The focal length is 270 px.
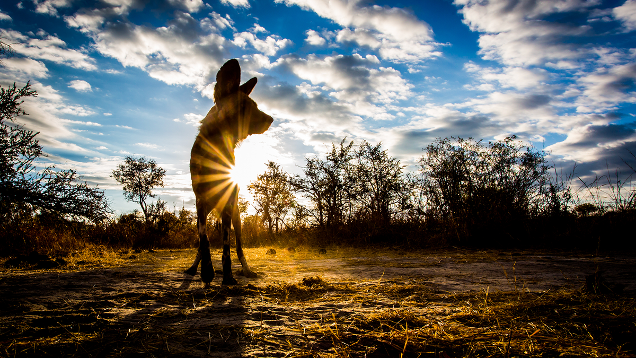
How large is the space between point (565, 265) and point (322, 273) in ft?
10.3

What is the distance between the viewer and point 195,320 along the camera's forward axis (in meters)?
1.63

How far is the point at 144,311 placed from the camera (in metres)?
1.80

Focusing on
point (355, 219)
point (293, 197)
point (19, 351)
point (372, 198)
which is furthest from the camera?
point (293, 197)

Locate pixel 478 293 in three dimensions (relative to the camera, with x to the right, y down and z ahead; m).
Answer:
(1.31, 0.94, 2.21)

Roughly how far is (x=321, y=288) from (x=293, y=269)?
1785 mm

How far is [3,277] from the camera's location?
9.24 ft

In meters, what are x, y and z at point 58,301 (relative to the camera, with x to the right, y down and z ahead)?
(-1.84, 0.87, 1.92)

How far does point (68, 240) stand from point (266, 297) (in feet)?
23.0

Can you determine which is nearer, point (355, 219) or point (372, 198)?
point (355, 219)

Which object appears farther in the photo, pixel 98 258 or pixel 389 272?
pixel 98 258

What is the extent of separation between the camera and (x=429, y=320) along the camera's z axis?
1588mm

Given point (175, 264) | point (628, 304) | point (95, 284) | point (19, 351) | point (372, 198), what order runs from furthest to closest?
point (372, 198) > point (175, 264) > point (95, 284) > point (628, 304) > point (19, 351)

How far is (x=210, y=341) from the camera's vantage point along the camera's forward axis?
131 cm

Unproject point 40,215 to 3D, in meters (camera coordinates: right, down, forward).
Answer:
(-5.99, 0.78, 5.84)

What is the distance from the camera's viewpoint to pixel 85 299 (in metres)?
1.99

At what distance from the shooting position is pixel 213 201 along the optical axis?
3.24 metres

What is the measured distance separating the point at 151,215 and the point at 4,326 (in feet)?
44.1

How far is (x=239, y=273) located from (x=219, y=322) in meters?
2.18

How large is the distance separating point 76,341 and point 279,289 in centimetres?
145

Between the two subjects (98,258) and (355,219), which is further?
(355,219)

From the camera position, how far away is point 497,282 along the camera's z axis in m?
2.71

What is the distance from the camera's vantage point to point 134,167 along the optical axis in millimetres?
29203
